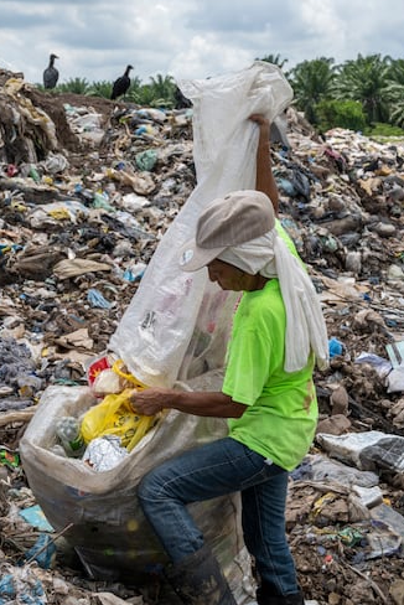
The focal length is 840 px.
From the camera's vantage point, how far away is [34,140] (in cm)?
1150

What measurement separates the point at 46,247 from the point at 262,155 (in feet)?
17.5

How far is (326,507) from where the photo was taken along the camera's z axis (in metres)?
4.02

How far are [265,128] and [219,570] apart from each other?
1.59m

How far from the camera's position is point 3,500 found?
12.4ft

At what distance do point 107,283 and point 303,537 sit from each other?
441cm

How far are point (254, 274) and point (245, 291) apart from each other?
86 millimetres

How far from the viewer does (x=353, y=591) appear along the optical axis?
352cm

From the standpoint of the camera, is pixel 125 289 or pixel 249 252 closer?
pixel 249 252

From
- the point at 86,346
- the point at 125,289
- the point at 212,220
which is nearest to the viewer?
the point at 212,220

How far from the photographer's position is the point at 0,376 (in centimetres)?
553

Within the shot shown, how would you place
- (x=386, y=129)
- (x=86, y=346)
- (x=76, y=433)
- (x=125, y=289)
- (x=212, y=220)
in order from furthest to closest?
(x=386, y=129), (x=125, y=289), (x=86, y=346), (x=76, y=433), (x=212, y=220)

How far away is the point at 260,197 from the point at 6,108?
932 centimetres

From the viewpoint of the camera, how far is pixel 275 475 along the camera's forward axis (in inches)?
109

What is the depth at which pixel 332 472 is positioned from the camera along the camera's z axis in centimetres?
447

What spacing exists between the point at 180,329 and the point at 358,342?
4054mm

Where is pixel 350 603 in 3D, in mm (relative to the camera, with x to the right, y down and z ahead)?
(604, 1226, 3454)

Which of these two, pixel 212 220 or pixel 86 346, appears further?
pixel 86 346

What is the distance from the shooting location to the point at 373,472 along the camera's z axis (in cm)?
468

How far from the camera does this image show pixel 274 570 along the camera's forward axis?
9.48 ft

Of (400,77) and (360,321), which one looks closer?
(360,321)

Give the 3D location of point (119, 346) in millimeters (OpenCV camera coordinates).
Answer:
(-314, 168, 3210)

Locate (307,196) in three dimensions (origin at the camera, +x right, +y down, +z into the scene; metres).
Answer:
(1.44, -1.44, 11.55)
